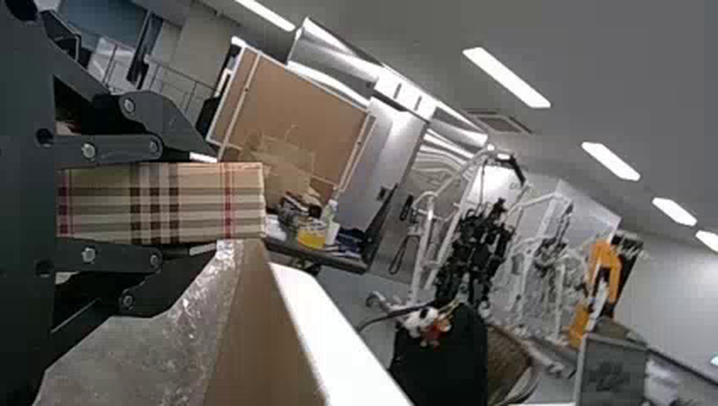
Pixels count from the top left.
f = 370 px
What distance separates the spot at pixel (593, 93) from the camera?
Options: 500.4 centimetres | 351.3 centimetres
351.3 centimetres
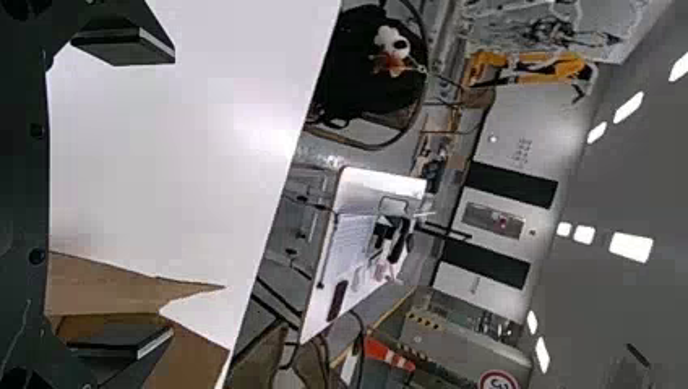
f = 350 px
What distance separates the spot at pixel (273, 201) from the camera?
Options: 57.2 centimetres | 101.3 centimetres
57.2 centimetres
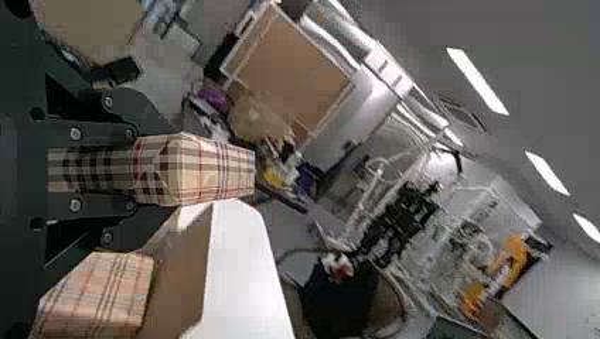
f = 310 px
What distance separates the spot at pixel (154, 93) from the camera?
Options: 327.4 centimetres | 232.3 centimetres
327.4 centimetres
